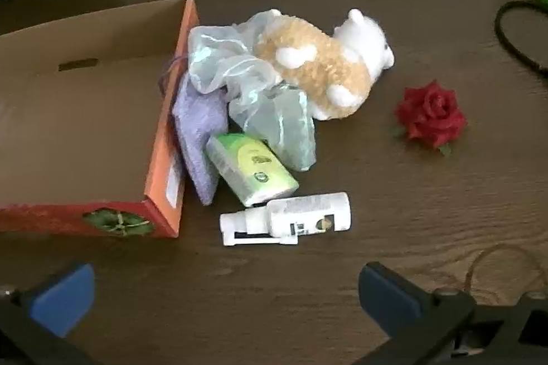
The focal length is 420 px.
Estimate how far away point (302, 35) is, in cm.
31.8
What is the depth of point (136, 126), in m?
0.41
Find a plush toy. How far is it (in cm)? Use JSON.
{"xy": [317, 67], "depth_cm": 32.3}
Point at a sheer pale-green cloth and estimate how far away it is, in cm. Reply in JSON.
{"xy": [272, 111], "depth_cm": 32.7}
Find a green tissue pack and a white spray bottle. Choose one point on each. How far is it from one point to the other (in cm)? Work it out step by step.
Green tissue pack: pixel (253, 167), depth ~ 31.2 cm
White spray bottle: pixel (289, 218), depth ~ 29.8 cm
Difference in the image plane ~ 4.5 cm
Depth difference = 31.2 - 29.8 = 1.4 cm
Distance = sqrt(difference in the image plane**2 + depth difference**2) = sqrt(4.5**2 + 1.4**2) = 4.7 cm
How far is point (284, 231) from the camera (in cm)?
30.0
